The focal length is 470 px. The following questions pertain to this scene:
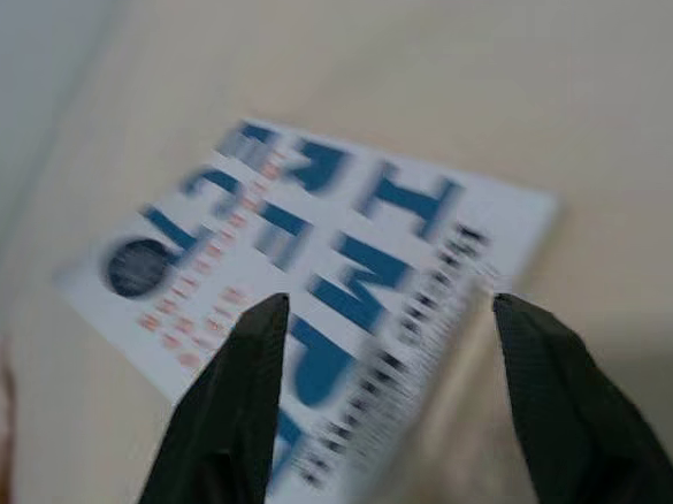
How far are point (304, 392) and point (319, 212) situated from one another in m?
0.08

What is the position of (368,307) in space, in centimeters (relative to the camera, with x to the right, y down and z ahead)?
(1.2, 2.1, 17.3)

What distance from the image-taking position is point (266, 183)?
0.24 metres

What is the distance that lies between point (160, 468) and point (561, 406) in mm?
62

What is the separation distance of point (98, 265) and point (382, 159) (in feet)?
0.53

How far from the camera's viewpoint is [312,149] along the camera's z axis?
8.99 inches

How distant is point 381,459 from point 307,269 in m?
0.08

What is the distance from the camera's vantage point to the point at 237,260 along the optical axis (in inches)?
8.90

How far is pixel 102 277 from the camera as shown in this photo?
0.25 meters

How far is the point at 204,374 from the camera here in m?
0.08

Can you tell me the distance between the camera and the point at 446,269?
0.520ft

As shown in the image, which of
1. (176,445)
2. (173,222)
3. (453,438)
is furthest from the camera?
(173,222)

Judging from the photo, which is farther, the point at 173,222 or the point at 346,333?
the point at 173,222

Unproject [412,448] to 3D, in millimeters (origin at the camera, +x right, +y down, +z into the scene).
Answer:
(24, 63, 149)

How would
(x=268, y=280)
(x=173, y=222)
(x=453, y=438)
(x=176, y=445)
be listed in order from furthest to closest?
(x=173, y=222), (x=268, y=280), (x=453, y=438), (x=176, y=445)

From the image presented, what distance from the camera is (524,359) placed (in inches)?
3.55

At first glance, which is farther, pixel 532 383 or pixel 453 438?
pixel 453 438

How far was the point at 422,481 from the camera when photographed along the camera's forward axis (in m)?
0.14

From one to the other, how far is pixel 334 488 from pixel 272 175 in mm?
150

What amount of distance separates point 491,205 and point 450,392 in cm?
6.3

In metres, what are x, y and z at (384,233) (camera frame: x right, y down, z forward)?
(0.019, -0.007, 0.181)

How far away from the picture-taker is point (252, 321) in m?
0.09

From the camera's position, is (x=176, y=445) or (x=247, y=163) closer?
(x=176, y=445)
